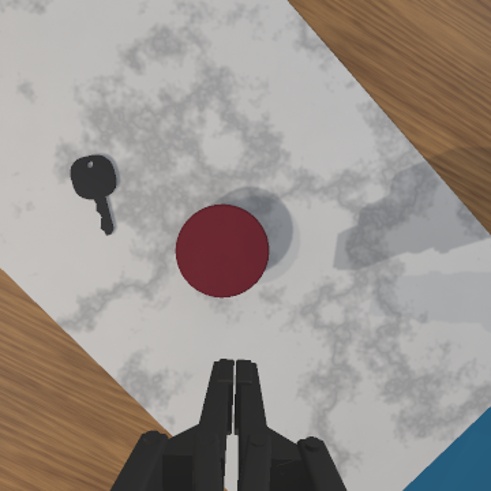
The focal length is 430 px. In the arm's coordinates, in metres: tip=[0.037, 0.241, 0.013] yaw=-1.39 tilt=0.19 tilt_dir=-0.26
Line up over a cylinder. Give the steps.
Cylinder: pixel (222, 251)
Where the gripper would land: (223, 320)
Offset right in the picture ≈ -0.003 m
Offset up in the picture ≈ 0.047 m
Picture right, in the arm's axes = (cos(yaw), sin(yaw)) = (cos(-1.39), sin(-1.39)) = (0.180, -0.984)
Picture up, in the arm's axes = (-sin(yaw), cos(yaw)) = (0.984, 0.180)
Move = offset right × picture right + offset up × picture up = -0.003 × (0.180, -0.984) + 0.047 × (0.984, 0.180) = (0.046, 0.011) m
New position = tip + move = (0.037, 0.241) + (0.046, 0.011) = (0.083, 0.252) m
Length of the move = √(0.046² + 0.011²) = 0.047 m
Lined up to begin with (within 0.02 m)? 0.047 ≥ 0.02, so no
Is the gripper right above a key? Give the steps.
Key: pixel (96, 184)
Where the gripper would land: (223, 320)
Offset right in the picture ≈ -0.079 m
Offset up in the picture ≈ 0.084 m
Picture right, in the arm's axes = (cos(yaw), sin(yaw)) = (cos(-1.39), sin(-1.39)) = (0.180, -0.984)
Picture up, in the arm's axes = (-sin(yaw), cos(yaw)) = (0.984, 0.180)
Move = offset right × picture right + offset up × picture up = -0.079 × (0.180, -0.984) + 0.084 × (0.984, 0.180) = (0.068, 0.093) m
New position = tip + move = (0.037, 0.241) + (0.068, 0.093) = (0.105, 0.334) m
Length of the move = √(0.068² + 0.093²) = 0.115 m
Lined up (within 0.02 m)? 0.115 ≥ 0.02, so no
